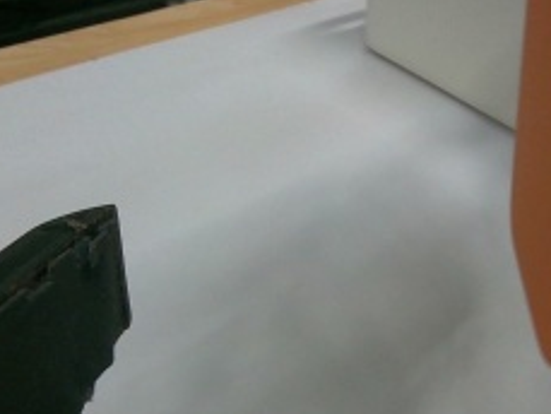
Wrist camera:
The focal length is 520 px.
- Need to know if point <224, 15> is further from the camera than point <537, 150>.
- Yes
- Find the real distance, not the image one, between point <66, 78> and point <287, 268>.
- The distance is about 226 mm.
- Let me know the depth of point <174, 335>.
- That's 221 mm.
